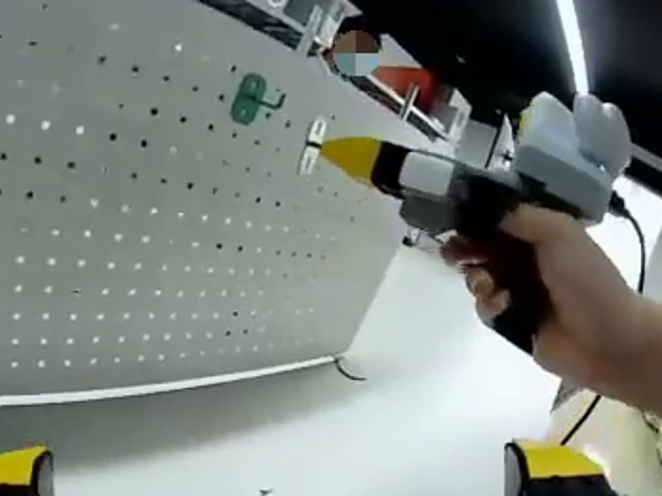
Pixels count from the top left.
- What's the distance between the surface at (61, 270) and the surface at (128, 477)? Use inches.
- Around 7.3 inches, point to point.
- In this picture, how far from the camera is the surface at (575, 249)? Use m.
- I'd say 0.183 meters.
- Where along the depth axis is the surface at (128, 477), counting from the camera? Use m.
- Roughly 0.268 meters from the viewpoint.
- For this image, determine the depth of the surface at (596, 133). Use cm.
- Roughly 18.6 centimeters.
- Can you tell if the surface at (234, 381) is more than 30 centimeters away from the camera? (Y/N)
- Y
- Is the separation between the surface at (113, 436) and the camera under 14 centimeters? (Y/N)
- N
